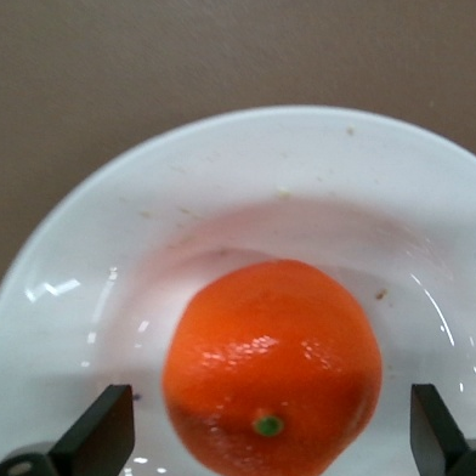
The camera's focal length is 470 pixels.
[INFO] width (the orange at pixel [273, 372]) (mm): 74
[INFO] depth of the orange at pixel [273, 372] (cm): 14
